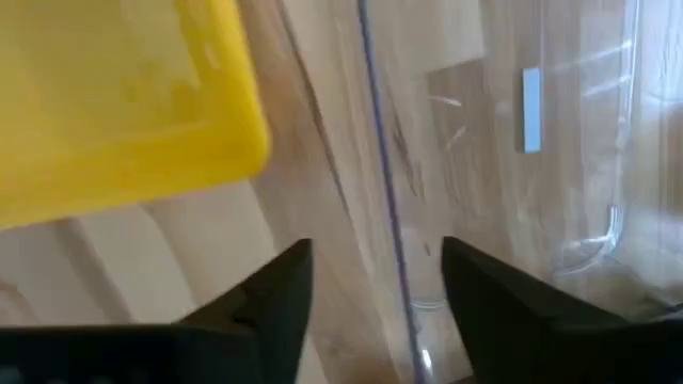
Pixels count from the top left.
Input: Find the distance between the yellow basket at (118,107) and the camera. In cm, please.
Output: around 16.4 centimetres
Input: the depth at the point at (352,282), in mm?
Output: around 208 millimetres
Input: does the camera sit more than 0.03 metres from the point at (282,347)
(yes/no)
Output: yes
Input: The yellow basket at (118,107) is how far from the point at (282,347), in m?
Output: around 0.152 metres
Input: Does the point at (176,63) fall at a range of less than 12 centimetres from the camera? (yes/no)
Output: no
